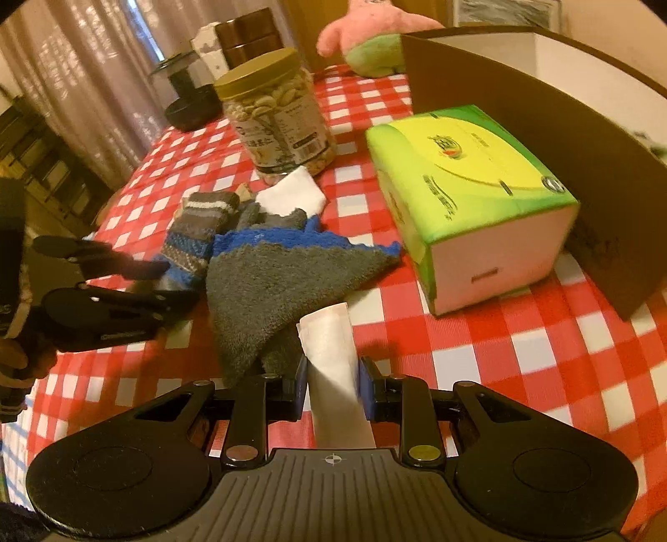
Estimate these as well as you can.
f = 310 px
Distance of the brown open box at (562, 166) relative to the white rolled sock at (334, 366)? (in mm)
200 mm.

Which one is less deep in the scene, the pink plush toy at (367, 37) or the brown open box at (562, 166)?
The brown open box.

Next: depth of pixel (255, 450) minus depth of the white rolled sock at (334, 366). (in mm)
-79 mm.

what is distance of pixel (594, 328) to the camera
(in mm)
159 mm.

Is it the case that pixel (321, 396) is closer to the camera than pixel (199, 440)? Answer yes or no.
No.

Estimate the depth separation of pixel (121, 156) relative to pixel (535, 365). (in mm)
1375 mm.

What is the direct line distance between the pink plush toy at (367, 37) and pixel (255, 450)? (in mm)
565 mm.

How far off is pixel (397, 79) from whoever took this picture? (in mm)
440 mm.

